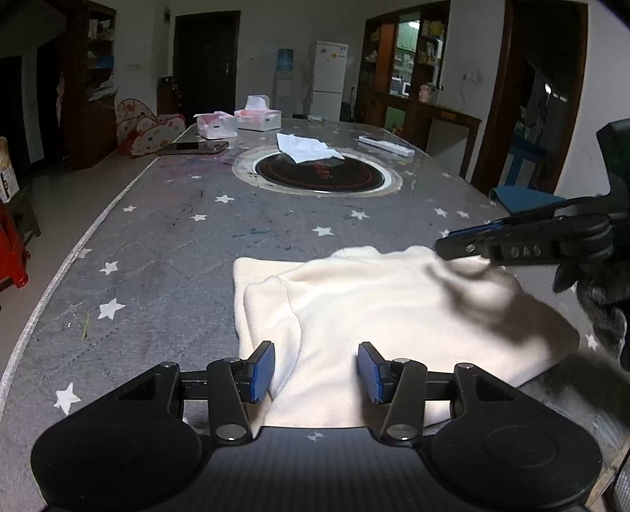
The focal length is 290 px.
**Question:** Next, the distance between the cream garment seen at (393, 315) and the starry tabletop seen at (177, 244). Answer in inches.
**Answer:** 8.8 inches.

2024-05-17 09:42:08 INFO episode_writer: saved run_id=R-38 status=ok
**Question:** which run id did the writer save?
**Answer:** The saved run id is R-38.

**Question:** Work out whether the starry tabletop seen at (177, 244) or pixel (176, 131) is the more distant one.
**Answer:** Pixel (176, 131).

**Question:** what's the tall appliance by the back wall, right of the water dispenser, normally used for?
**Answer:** It's a fridge, used for keeping food and drinks cold.

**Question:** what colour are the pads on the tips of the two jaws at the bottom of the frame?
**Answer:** The pads are blue.

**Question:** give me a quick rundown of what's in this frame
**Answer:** A gripper is over a table with a piece of folded fabric on it, a second robot arm is reaching in from the right, and there's a room with doorways and furniture behind.

